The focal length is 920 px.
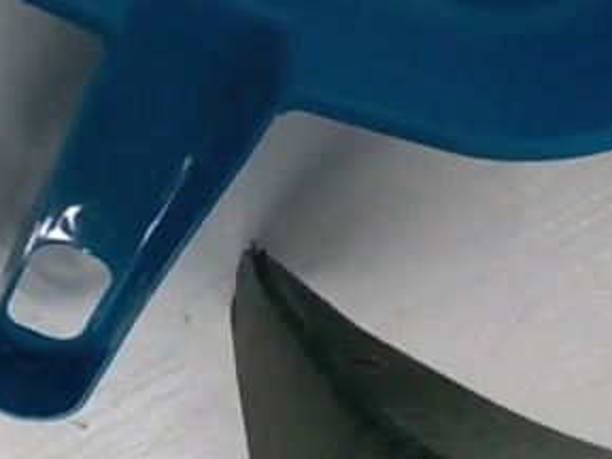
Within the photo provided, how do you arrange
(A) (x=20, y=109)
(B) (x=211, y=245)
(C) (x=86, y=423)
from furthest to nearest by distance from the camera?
(C) (x=86, y=423)
(B) (x=211, y=245)
(A) (x=20, y=109)

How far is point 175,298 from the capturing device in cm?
15.5

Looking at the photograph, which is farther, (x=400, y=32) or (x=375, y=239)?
(x=375, y=239)

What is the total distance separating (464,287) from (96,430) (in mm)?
74

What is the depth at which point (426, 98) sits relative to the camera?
10.9 cm

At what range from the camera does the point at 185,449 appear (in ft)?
0.600

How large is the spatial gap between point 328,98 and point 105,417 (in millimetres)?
96

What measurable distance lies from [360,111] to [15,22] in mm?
49

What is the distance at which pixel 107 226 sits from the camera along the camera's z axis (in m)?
0.113

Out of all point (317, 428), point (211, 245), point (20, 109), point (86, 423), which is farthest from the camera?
point (86, 423)

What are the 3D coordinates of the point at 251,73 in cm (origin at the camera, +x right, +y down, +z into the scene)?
(-0.6, -1.7, 10.1)

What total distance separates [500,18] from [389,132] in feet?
0.080

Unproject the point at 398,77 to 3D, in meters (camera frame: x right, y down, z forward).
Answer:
(0.010, -0.018, 0.109)

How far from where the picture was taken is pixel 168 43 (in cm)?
9.7

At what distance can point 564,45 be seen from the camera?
11.8 centimetres

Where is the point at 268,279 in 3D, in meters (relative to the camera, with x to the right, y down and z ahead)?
(-0.006, 0.007, 0.132)

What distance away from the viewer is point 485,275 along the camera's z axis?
6.20 inches

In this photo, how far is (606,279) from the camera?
0.160m

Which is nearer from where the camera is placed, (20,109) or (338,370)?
(338,370)

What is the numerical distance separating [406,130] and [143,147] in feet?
0.098

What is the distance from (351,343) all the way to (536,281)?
0.058 meters

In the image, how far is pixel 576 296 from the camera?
0.533ft

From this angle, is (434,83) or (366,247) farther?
(366,247)
